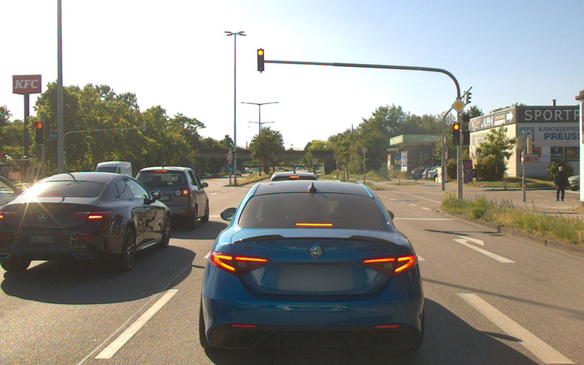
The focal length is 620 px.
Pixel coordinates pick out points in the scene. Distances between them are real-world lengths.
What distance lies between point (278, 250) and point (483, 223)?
15.0 m

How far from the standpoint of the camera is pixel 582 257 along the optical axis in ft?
38.4

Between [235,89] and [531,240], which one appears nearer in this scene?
[531,240]

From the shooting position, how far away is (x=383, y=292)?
4.59 metres

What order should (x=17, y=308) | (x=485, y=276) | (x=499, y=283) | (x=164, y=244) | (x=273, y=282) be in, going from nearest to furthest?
1. (x=273, y=282)
2. (x=17, y=308)
3. (x=499, y=283)
4. (x=485, y=276)
5. (x=164, y=244)

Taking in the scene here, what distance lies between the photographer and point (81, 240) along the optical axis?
8591 mm

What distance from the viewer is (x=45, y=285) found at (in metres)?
8.46

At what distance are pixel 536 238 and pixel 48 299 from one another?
36.2ft

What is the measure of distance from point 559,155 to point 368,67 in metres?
36.7

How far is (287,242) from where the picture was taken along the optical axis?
4.57 m

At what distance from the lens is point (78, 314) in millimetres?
6728

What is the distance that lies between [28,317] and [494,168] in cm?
5159

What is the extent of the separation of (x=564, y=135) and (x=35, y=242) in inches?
2132

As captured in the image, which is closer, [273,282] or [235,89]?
[273,282]

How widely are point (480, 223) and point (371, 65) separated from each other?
27.3 feet

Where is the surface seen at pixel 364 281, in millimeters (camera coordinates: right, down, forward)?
(536, 698, 4606)

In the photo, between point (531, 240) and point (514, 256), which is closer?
point (514, 256)

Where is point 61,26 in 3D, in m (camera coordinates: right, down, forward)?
(-9.40, -6.08, 25.74)

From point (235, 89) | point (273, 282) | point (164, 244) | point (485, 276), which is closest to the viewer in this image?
point (273, 282)

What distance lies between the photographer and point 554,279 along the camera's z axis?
9269mm

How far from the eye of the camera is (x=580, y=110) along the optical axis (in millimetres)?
22513

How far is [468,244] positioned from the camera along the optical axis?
1370 cm

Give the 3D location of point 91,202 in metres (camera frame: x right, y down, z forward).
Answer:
(-2.79, 0.26, 8.78)
